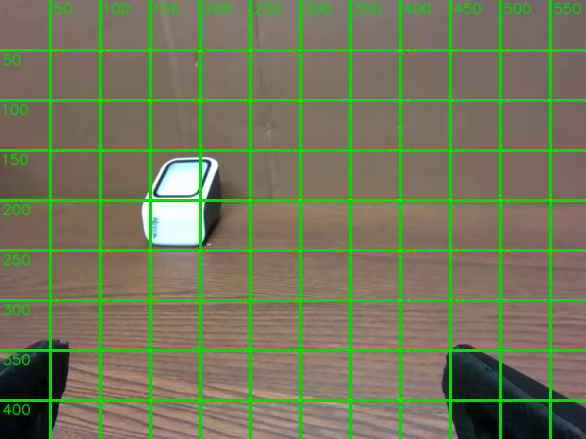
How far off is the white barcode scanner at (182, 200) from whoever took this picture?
514 millimetres
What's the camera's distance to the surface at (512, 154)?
557 millimetres
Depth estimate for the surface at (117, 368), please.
335 millimetres
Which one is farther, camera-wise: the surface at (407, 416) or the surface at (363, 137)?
the surface at (363, 137)
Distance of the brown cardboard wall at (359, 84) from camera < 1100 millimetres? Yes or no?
yes
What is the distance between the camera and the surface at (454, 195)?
596 millimetres
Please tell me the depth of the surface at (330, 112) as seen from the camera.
576 millimetres
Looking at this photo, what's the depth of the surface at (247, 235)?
546 millimetres
